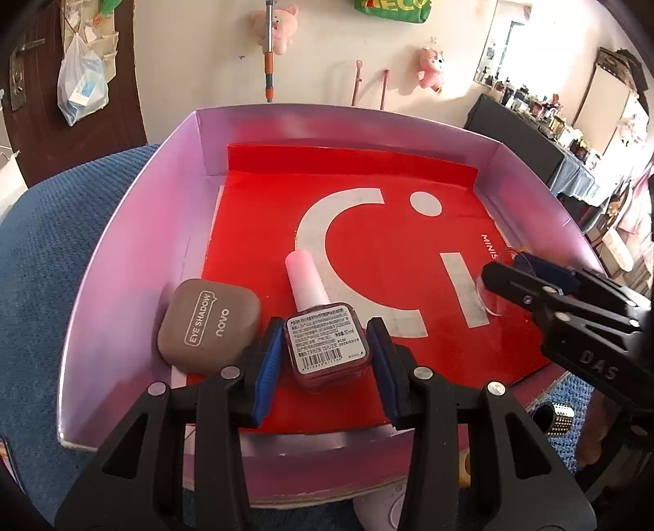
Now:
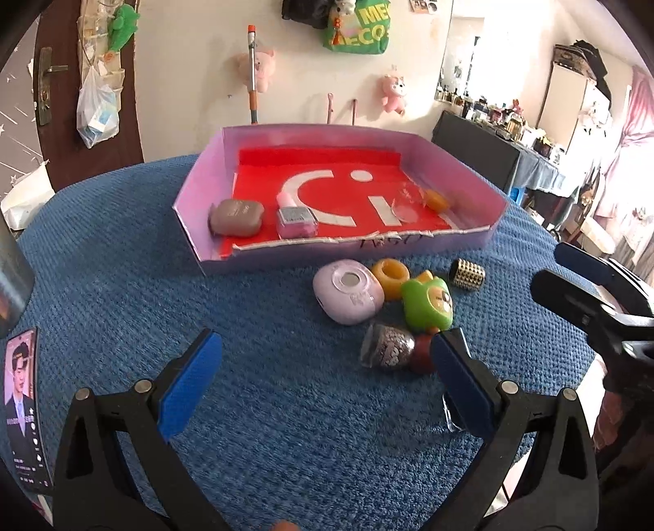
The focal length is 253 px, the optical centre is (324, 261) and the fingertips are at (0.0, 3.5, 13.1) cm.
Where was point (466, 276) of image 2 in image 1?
[558, 426]
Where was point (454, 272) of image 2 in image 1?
[548, 423]
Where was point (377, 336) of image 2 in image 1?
out of view
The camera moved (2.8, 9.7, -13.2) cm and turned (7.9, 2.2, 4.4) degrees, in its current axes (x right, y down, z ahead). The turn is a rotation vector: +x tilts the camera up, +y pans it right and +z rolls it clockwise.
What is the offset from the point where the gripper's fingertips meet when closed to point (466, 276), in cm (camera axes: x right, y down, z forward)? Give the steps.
In image 1: (558, 426)
Lens distortion: too large to triangulate
Depth by eye ~ 20.5 cm
Right of the camera ~ 13.0 cm
Down from the camera ~ 1.4 cm
From the fingertips = (right, down, depth) - fingertips = (13.0, 1.4, 20.5) - (0.0, 3.5, 13.1) = (13.0, -2.1, 7.4) cm
Between the fingers? no
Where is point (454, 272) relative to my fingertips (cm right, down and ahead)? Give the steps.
In image 1: (548, 423)
Lens distortion: too large to triangulate
Depth by eye ~ 21.1 cm
Right of the camera ~ 11.9 cm
Down from the camera ~ 1.1 cm
From the fingertips = (right, down, depth) - fingertips = (11.9, 1.1, 21.1) - (0.0, 3.5, 13.1) = (11.9, -2.4, 8.0) cm
Between the fingers? no
